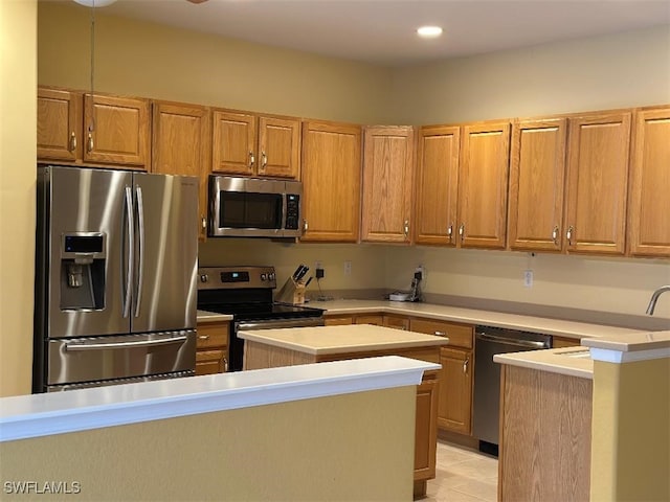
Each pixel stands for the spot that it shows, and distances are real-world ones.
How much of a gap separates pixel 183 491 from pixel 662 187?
3.44 m

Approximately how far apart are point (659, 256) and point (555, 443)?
1614mm

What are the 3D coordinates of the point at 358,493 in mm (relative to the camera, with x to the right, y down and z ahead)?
(68, 702, 2289)

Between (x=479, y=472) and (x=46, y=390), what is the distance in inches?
99.1

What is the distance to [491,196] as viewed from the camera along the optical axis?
530cm

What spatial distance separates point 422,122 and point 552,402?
330cm

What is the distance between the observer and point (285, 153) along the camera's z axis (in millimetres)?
5441

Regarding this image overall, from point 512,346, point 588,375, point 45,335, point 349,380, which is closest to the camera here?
point 349,380

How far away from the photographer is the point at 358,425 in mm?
2283

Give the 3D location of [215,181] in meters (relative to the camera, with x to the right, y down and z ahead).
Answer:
(-0.77, -0.44, 5.05)

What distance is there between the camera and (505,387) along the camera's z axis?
3.55m

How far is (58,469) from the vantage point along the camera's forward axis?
1731 mm

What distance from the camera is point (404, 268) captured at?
6410mm

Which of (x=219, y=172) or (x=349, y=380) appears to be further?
(x=219, y=172)

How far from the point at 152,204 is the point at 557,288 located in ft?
8.87

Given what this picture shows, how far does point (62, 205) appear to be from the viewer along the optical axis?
410cm

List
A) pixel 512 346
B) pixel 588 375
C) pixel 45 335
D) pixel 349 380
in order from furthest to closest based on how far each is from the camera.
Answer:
pixel 512 346
pixel 45 335
pixel 588 375
pixel 349 380

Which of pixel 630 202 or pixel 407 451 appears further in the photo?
pixel 630 202

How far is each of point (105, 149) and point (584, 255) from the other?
2.94 meters

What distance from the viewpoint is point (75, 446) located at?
176 centimetres

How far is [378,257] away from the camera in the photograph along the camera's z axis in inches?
257

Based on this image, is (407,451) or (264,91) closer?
(407,451)

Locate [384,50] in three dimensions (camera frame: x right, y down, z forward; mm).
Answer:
(362, -1460, 5754)
